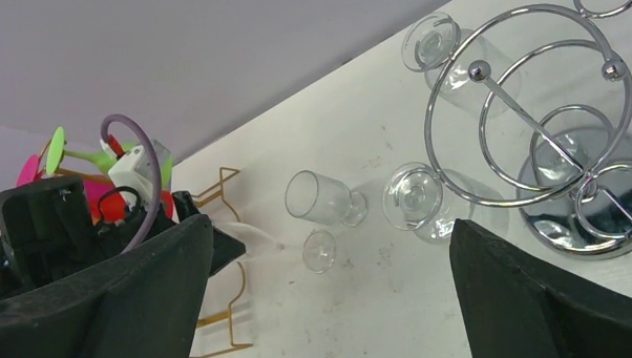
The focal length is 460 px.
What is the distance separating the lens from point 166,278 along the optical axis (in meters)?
0.11

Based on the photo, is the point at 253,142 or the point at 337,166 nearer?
the point at 337,166

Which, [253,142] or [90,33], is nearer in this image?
[90,33]

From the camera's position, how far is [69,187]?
0.42 m

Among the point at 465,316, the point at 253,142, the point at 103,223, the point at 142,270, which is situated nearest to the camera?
the point at 142,270

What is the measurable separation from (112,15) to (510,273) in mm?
722

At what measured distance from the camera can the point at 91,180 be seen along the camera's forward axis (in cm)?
75.4

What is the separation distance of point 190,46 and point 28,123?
16.41 inches

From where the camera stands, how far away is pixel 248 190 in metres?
0.92

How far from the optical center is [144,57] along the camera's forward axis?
77.1 centimetres

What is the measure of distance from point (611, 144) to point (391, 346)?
0.42 meters

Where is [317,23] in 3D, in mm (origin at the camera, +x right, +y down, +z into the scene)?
(3, -250, 725)

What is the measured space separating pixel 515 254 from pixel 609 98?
0.49 meters

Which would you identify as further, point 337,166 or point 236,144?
point 236,144

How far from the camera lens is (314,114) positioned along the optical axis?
83.5 cm

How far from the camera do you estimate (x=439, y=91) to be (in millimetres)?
380

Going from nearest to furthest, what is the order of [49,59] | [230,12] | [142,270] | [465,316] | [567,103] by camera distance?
[142,270] < [465,316] < [567,103] < [230,12] < [49,59]

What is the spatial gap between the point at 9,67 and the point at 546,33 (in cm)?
82.7

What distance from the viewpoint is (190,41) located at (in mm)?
743

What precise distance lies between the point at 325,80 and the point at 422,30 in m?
0.45

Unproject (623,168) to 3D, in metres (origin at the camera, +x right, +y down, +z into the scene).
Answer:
(0.317, -0.011, 0.452)

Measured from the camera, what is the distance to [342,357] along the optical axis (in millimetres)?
663

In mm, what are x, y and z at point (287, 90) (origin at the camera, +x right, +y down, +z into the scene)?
(-56, -173, 895)
